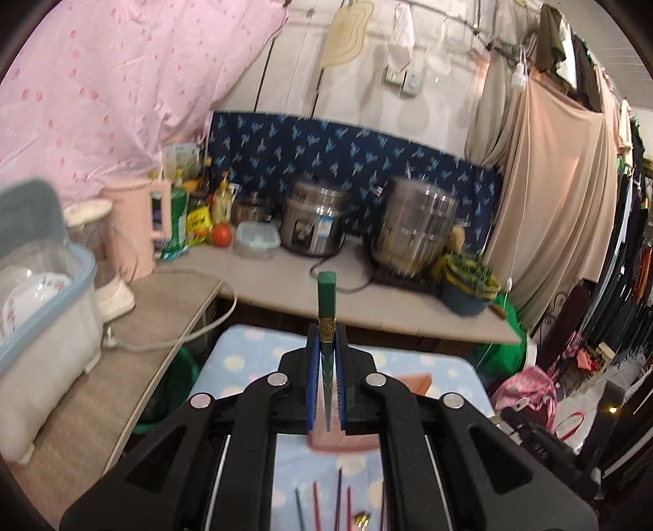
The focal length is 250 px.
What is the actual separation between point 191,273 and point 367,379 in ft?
2.187

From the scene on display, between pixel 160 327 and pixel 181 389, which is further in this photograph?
pixel 181 389

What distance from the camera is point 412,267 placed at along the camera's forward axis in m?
0.850

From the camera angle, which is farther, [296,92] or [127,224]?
[296,92]

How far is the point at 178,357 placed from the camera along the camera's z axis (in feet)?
2.057

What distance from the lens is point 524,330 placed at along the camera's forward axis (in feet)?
3.406

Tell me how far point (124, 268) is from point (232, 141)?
0.797 metres

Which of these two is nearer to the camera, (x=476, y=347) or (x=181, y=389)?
(x=181, y=389)

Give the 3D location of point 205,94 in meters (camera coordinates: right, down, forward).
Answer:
(-0.497, -0.692, 0.759)

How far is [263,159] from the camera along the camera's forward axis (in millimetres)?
1061

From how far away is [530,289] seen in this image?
3.554ft

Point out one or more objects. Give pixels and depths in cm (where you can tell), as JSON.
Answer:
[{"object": "green chopstick", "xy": [326, 295]}, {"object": "basket", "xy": [420, 380], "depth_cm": 36.7}, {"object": "white plastic bin", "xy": [58, 367]}]

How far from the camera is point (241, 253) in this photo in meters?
0.820

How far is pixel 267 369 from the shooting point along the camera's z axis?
49.2 centimetres

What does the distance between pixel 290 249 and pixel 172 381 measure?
2.044 ft

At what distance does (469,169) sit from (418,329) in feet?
2.805

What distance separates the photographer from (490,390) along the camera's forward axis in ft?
3.012

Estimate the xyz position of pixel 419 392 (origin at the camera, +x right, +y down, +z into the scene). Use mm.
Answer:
(159, 219, 371)
